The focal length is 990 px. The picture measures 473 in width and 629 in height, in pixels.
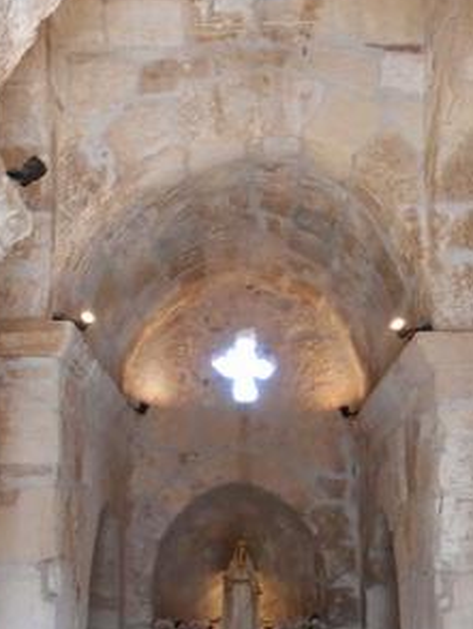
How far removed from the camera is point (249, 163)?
5.15 metres

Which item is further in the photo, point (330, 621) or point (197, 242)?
point (330, 621)

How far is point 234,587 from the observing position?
7078mm

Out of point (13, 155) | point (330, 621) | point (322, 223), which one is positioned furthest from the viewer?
point (330, 621)

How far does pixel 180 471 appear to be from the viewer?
25.4ft

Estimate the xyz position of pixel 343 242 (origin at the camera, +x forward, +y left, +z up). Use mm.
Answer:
(5737, -610, 398)

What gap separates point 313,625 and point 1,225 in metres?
5.39

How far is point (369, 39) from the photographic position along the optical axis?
4.79m

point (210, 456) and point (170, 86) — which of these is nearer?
point (170, 86)

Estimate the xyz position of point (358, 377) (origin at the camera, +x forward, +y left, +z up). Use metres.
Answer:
(7.67, -0.95, -0.49)

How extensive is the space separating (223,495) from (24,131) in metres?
4.09

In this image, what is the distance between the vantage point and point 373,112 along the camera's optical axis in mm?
4820

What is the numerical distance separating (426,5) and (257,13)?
77 cm

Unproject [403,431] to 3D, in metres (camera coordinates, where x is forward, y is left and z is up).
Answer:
(5.48, -0.93, -0.65)

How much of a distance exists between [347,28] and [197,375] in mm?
3764

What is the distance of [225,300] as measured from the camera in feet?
26.6

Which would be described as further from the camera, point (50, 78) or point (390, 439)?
point (390, 439)

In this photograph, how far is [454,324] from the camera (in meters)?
4.57

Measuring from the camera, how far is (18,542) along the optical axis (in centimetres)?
434

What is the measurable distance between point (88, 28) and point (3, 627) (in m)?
2.75

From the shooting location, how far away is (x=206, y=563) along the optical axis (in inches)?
316

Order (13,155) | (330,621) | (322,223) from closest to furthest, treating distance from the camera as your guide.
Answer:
(13,155) → (322,223) → (330,621)

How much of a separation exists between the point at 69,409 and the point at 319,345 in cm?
348
